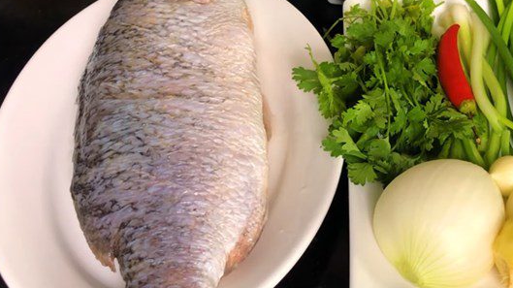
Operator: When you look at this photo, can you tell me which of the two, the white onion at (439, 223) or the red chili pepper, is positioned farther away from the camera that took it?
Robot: The red chili pepper is farther.
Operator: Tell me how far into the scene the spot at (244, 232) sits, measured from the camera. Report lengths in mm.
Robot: Roughly 440 millimeters.
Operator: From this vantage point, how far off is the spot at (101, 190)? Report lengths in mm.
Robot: Around 436 millimeters.
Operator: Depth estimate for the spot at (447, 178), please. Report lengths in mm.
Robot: 429 millimeters or so.
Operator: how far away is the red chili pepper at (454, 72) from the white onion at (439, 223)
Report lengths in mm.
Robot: The distance is about 134 millimeters.
